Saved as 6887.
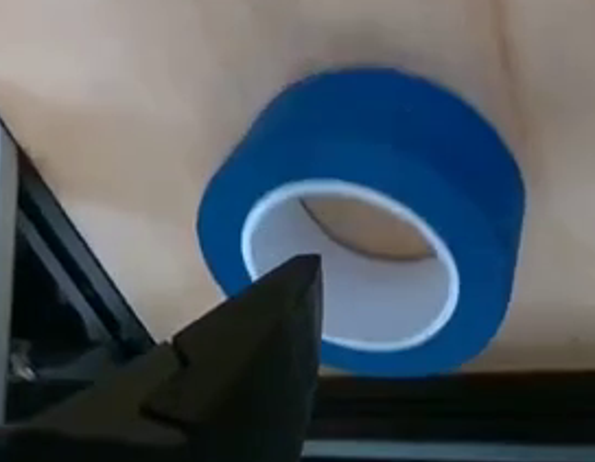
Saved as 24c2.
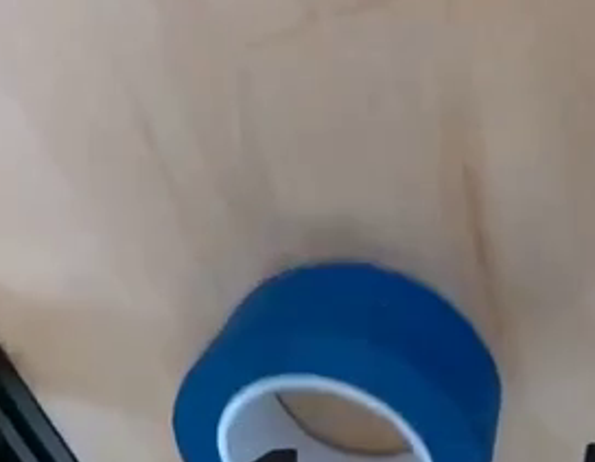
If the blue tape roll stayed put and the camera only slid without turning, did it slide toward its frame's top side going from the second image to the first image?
no
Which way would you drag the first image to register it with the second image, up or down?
down
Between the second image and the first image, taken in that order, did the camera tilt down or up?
down
